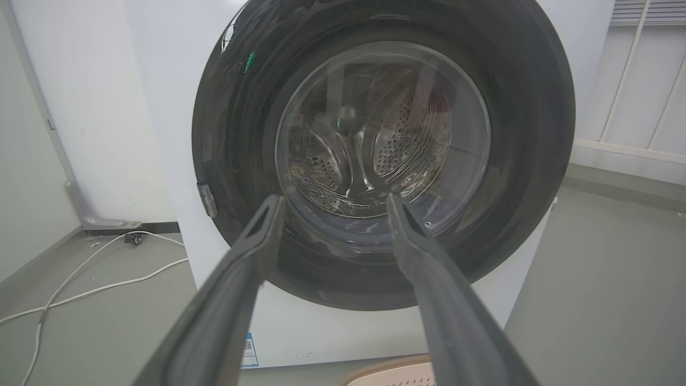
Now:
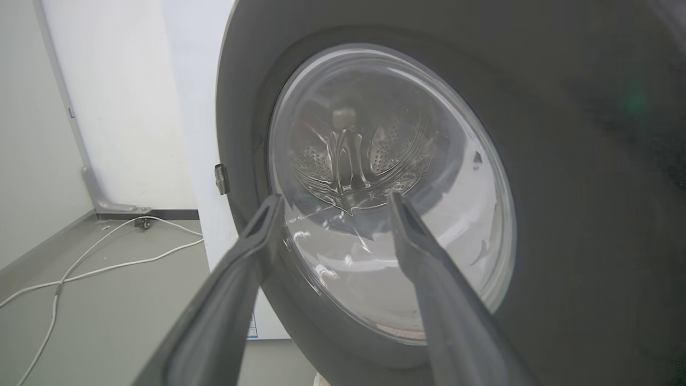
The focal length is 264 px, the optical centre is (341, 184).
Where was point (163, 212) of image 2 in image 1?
[154, 225]
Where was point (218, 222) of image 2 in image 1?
[205, 245]
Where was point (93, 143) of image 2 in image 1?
[76, 156]
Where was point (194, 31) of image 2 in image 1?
[159, 19]
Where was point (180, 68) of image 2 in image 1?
[145, 66]
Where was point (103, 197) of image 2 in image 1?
[91, 212]
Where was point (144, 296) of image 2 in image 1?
[135, 321]
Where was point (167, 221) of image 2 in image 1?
[159, 235]
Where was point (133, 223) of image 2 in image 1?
[123, 239]
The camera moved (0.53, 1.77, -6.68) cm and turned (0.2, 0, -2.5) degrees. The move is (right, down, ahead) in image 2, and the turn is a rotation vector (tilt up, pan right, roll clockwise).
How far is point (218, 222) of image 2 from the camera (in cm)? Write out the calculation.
Same point in image 1: (205, 245)
Lens distortion: small
With the camera's turn undone = (205, 245) rotated by (-0.2, 0, 2.5) degrees = (202, 240)
Disparity in y = 240 - 222 = 18 px
Pixels from centre = 240 - 184 = 56 px
Depth = (focal length * move down - pixels from centre * move ahead) / disparity = (264 * 1.77 - 56 * (-6.68)) / 18 = (467.28 - (-374.08)) / 18 = 841.36 / 18 = 46.7 cm
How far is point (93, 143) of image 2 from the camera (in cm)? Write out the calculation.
Same point in image 1: (76, 156)
Lens distortion: too large to triangulate
Estimated depth ≈ 96.3 cm
